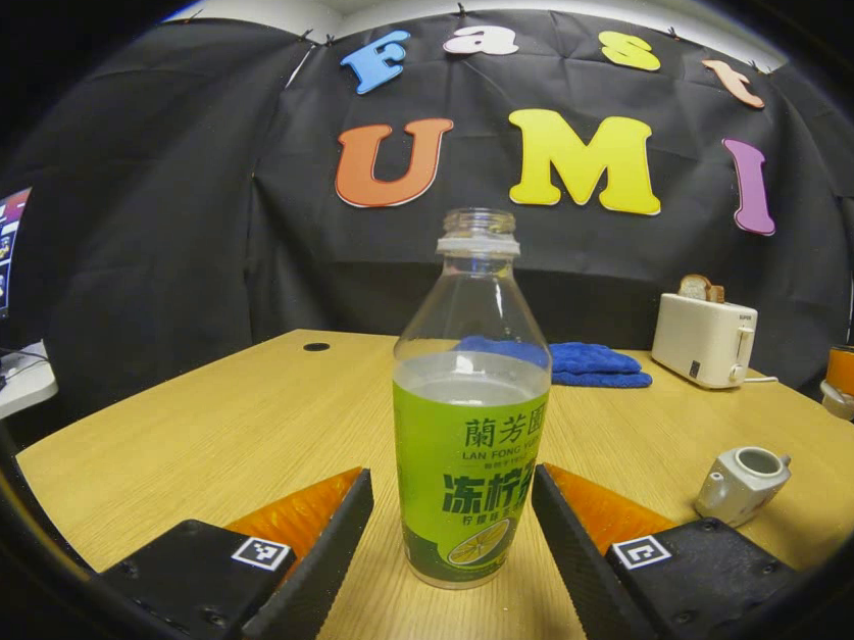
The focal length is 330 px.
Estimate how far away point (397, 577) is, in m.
0.14
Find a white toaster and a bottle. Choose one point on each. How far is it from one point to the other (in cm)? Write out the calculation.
White toaster: pixel (702, 329), depth ~ 40.8 cm
Bottle: pixel (471, 373), depth ~ 10.3 cm
Gap in the image plane ~ 39.6 cm
Depth gap = 40.8 - 10.3 = 30.5 cm
Straight-line distance = sqrt(gap in the image plane**2 + depth gap**2) = sqrt(39.6**2 + 30.5**2) = 50.0 cm
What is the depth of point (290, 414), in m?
0.32
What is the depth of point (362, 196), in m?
0.65
